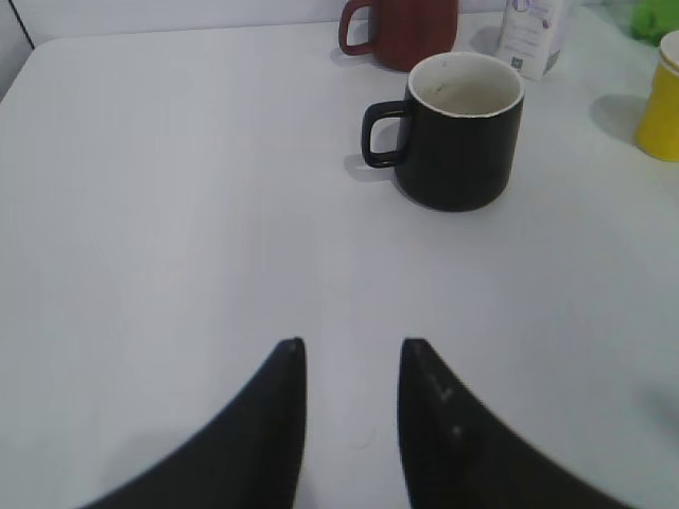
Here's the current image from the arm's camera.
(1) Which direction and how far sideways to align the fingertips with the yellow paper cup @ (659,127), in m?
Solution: right by 0.248 m
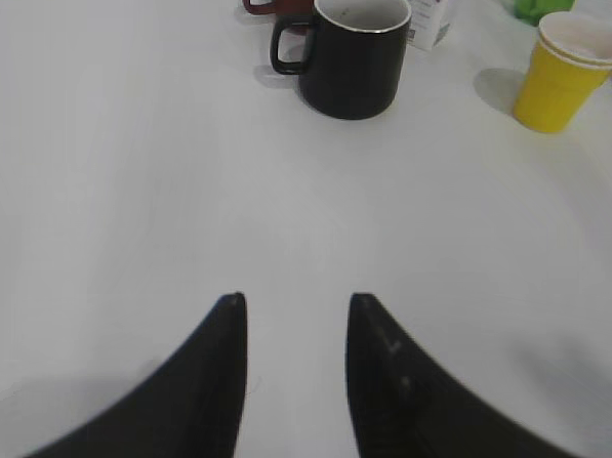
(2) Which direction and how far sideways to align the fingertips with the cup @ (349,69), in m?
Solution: right by 0.047 m
